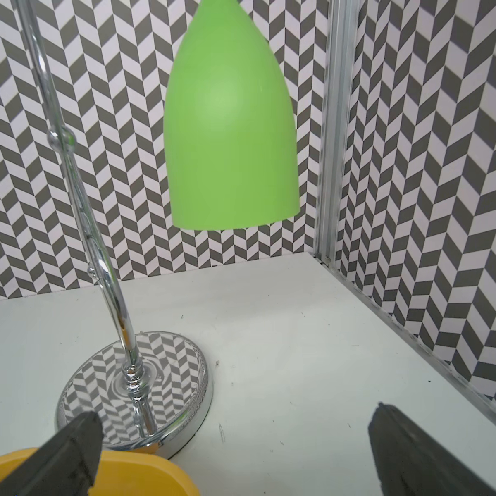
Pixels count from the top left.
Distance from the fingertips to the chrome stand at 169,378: 18.0 centimetres.
